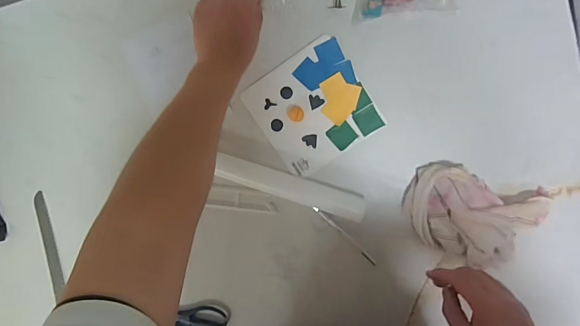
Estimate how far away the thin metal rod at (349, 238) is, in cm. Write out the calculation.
Edge pixels: (314, 207), (376, 264)
True size ≈ 12.8 cm
Size in the image = √((376 − 314)² + (264 − 207)²) = 84 px
Focal length ≈ 360 px
Depth = focal length × true size / size in the image = 360 × 12.8 / 84 = 54.9 cm
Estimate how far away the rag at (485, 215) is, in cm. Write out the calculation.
Edge pixels: (406, 186), (538, 226)
True size ≈ 19.2 cm
Size in the image = √((538 − 406)² + (226 − 186)²) = 138 px
Depth = focal length × true size / size in the image = 360 × 19.2 / 138 = 50.1 cm
